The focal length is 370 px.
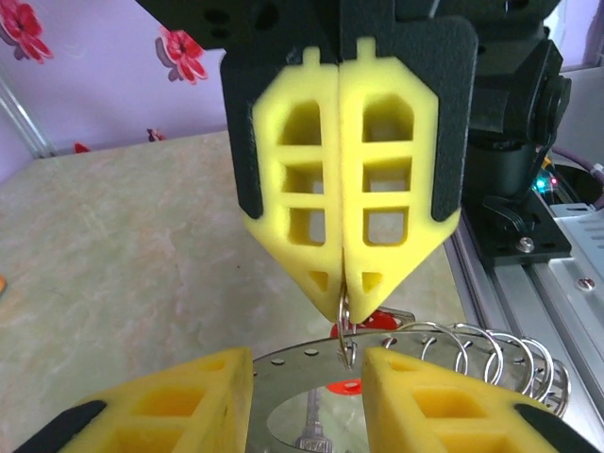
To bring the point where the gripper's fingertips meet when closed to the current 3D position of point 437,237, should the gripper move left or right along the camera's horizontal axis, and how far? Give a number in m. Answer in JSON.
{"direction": "right", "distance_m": 0.029}

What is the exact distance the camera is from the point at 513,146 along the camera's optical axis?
311 mm

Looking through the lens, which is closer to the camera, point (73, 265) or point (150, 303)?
point (150, 303)

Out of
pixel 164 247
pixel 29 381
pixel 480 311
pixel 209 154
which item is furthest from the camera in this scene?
pixel 209 154

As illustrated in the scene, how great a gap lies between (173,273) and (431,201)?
0.348m

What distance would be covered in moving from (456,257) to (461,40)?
0.957ft

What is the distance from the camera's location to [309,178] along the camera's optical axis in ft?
0.304

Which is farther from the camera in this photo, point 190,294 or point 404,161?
point 190,294

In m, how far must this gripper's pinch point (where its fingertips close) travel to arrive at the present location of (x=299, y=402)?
0.177

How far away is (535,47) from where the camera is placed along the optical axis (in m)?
0.255

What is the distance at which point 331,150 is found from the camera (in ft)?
0.263

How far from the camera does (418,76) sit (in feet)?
0.235

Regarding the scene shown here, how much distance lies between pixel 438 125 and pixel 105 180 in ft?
2.050

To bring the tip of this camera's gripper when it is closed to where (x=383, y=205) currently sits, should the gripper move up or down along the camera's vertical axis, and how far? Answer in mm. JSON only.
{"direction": "up", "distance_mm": 34}

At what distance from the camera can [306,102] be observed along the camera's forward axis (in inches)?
3.12

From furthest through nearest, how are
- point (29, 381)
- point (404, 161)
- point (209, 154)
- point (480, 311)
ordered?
point (209, 154), point (29, 381), point (480, 311), point (404, 161)

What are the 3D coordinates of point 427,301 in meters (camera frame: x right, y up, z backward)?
(0.101, -0.060, -0.297)

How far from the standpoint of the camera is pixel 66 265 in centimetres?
43.0

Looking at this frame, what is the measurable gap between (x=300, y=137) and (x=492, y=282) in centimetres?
27.3

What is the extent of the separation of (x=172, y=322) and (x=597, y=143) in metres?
0.494

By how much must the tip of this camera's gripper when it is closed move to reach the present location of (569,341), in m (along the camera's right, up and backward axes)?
(0.182, -0.049, -0.155)

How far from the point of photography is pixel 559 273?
292mm

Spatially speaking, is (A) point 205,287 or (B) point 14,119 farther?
(B) point 14,119

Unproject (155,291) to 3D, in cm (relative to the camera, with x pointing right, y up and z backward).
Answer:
(-14.6, -6.5, -36.8)

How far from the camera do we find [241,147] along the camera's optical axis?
8.5cm

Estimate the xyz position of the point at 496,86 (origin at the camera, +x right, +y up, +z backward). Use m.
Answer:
(0.147, 0.105, -0.277)

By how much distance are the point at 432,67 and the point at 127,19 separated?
0.692 metres
